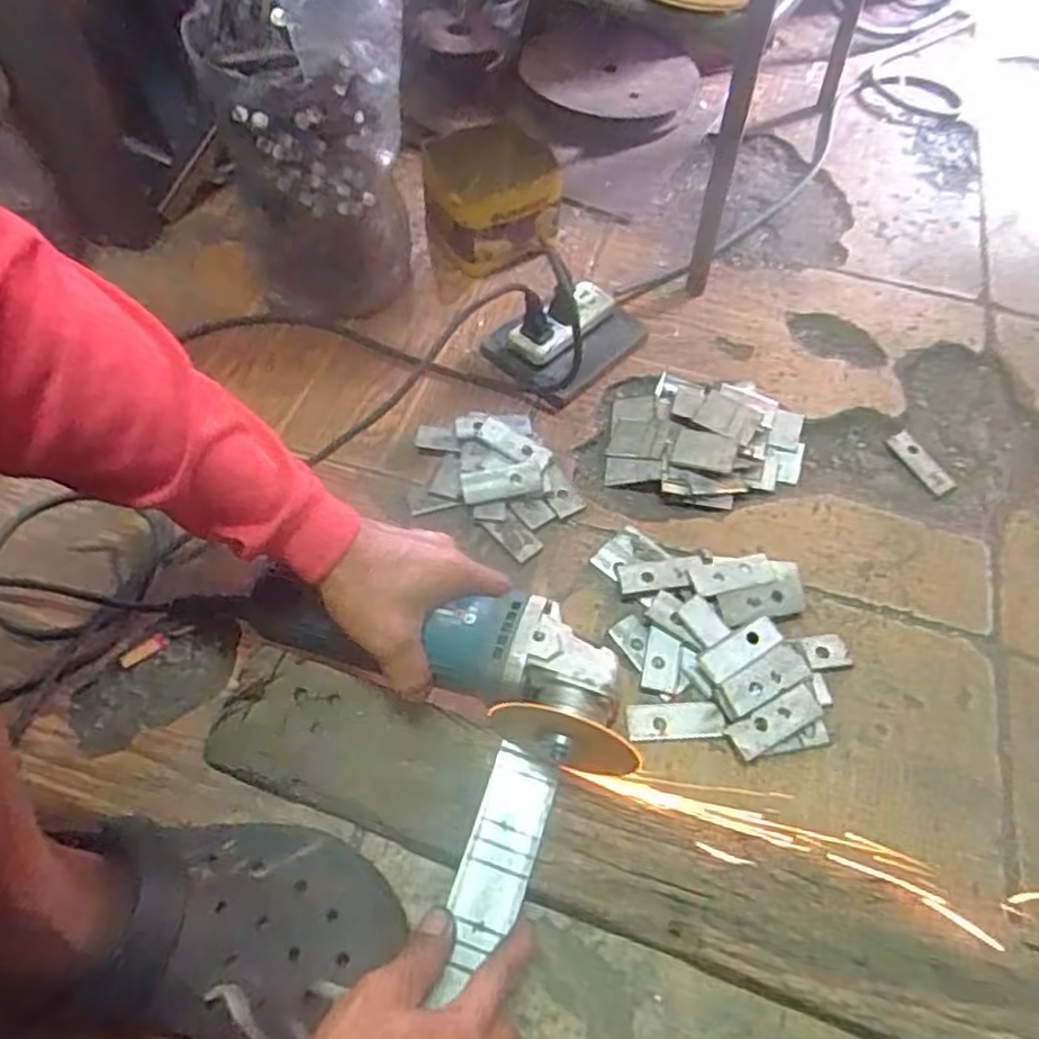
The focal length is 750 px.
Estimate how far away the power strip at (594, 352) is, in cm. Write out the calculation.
Edge pixels: (482, 342), (644, 342)
Real size ~ 15.1 cm
Size in the image = 644 - 482 = 162 px
Depth = focal length * real size / size in the image = 750 * 15.1 / 162 = 69.9 cm
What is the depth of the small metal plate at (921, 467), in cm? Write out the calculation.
Edge pixels: (893, 435), (948, 493)
Real size ~ 7.1 cm
Size in the image = sqrt((948 - 893)**2 + (493 - 435)**2) = 80 px
Depth = focal length * real size / size in the image = 750 * 7.1 / 80 = 66.6 cm
